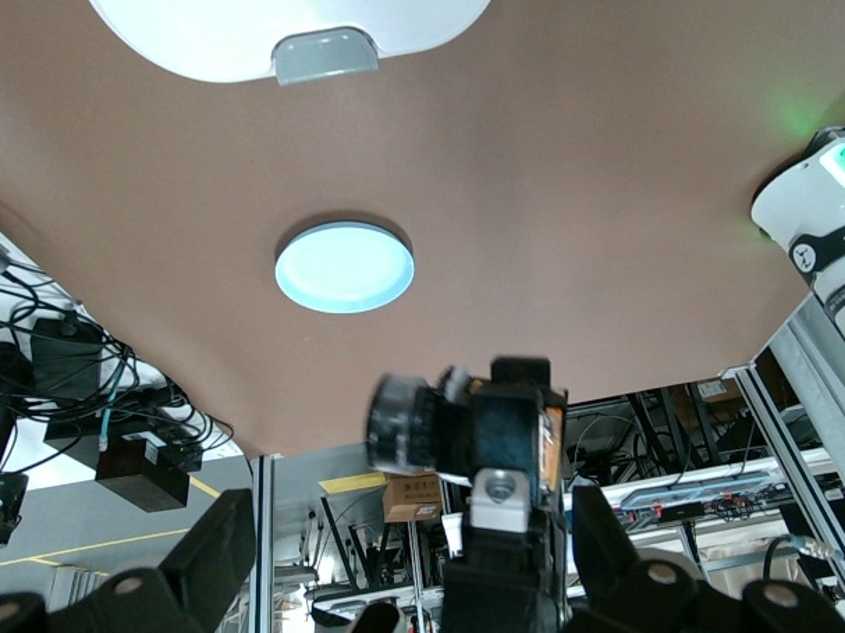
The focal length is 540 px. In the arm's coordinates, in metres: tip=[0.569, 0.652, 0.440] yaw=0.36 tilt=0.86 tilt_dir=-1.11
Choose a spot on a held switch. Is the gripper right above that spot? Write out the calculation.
Held switch: pixel (411, 412)
Spot straight below the gripper: (366, 22)
Gap right in the picture: about -0.001 m
Gap up in the picture: about -0.145 m
Picture right, in the arm's axes = (cos(yaw), sin(yaw)) = (cos(0.36), sin(0.36)) = (0.936, 0.352)
Picture up, in the arm's axes = (-sin(yaw), cos(yaw)) = (-0.352, 0.936)
Move = gap right * picture right + gap up * picture up = -0.001 * (0.936, 0.352) + (-0.145) * (-0.352, 0.936) = (0.050, -0.136) m
New position = tip + move = (0.569, 0.652) + (0.050, -0.136) = (0.619, 0.516) m
Distance to move = sqrt(0.050^2 + (-0.136)^2) = 0.145 m
Lined up (within 0.02 m)? 0.145 >= 0.02, so no
